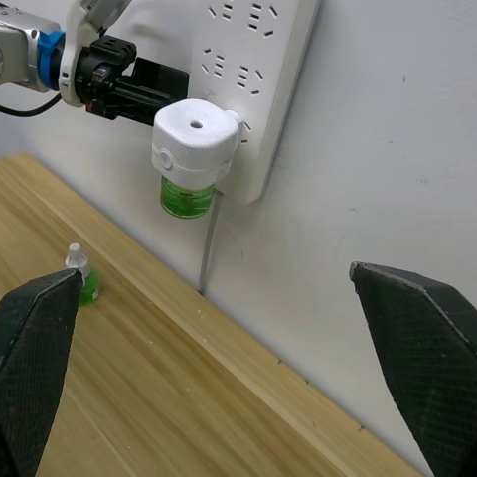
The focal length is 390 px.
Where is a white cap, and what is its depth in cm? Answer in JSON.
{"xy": [196, 134], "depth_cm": 25.4}
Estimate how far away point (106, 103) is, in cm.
30.8
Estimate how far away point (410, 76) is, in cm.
24.3
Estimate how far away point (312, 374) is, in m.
0.431
